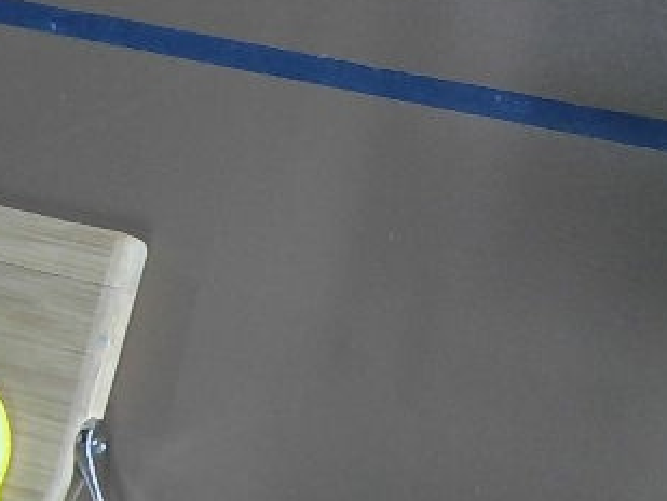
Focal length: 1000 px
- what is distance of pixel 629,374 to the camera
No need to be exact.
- 31 centimeters from the camera.
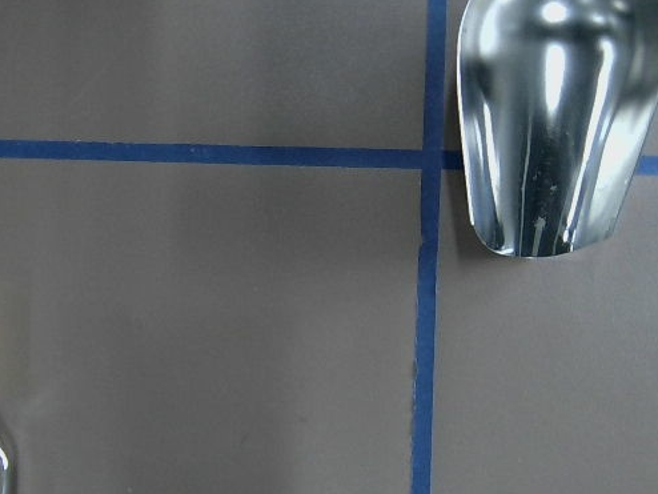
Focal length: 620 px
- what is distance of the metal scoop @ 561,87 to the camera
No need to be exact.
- 31 centimeters from the camera.
